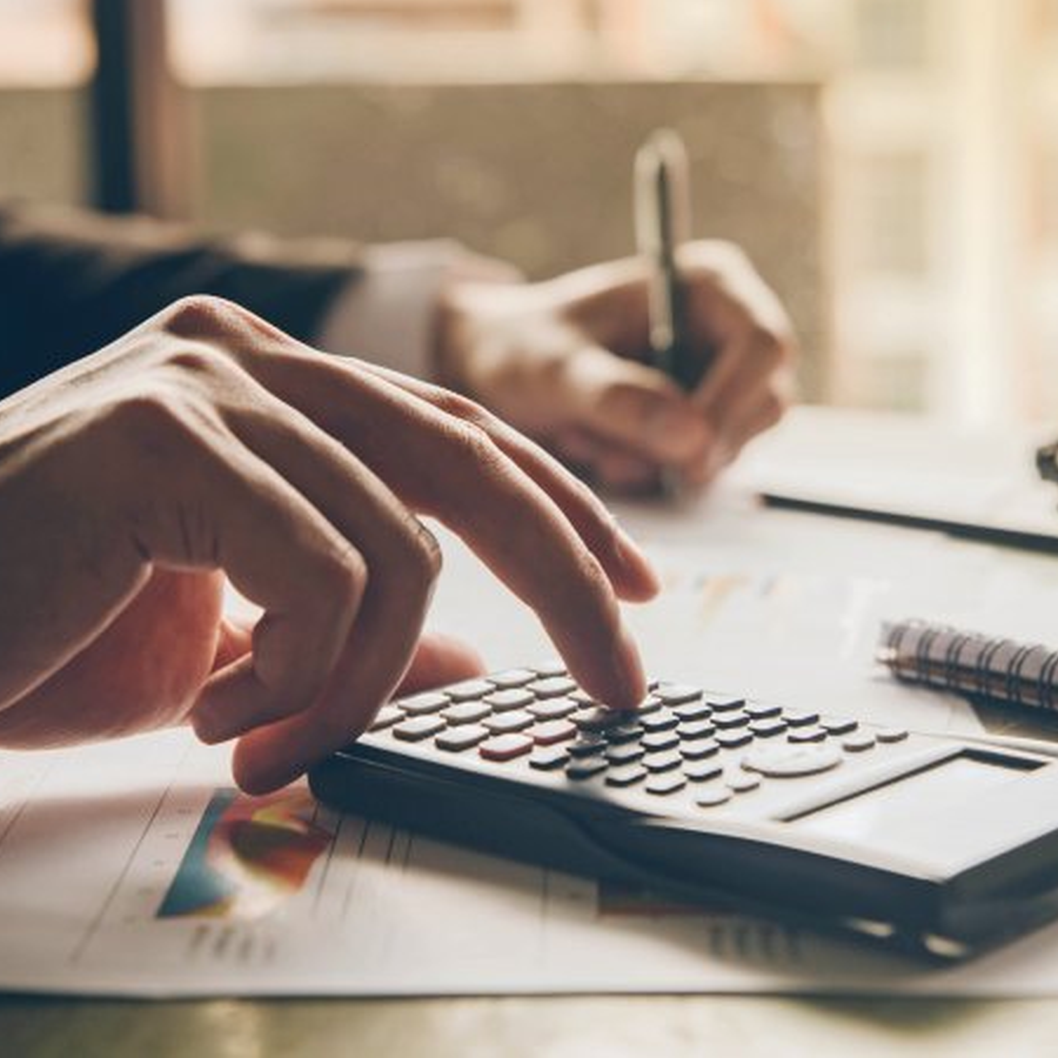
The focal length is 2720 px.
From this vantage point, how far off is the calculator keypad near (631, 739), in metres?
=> It's roughly 0.500 m from the lens.
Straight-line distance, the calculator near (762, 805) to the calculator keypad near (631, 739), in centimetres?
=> Best guess: 3.7 cm.
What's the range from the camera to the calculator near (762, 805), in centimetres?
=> It's 47.1 cm away.
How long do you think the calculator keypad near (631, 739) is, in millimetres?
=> Roughly 96 mm.
